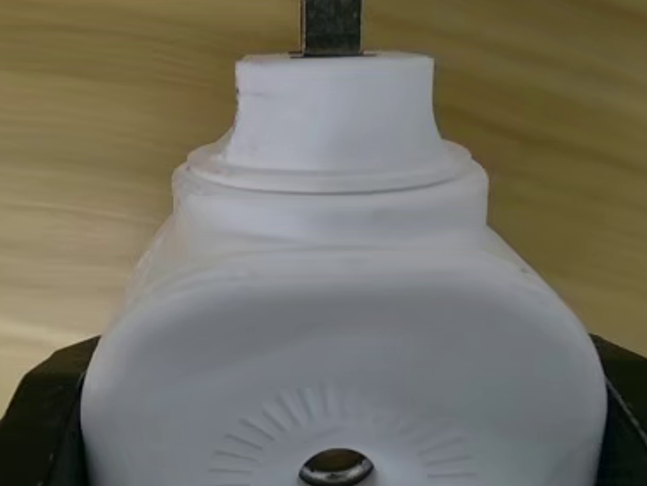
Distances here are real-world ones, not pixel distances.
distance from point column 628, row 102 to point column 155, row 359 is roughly 8.1 centimetres
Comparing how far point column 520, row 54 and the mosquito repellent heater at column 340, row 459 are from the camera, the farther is point column 520, row 54.
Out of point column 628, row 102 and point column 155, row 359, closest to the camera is point column 155, row 359.
